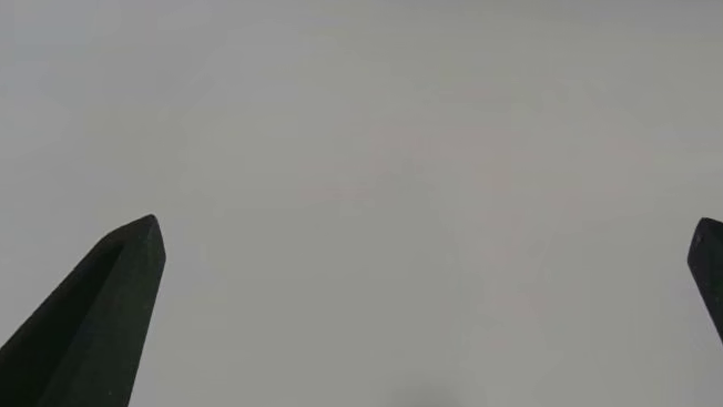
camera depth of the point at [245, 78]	33.6 cm
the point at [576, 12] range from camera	36.8 cm
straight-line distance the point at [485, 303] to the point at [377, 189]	6.7 cm
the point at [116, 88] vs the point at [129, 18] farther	The point at [129, 18]
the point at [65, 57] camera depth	35.7 cm
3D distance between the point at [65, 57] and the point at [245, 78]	9.5 cm
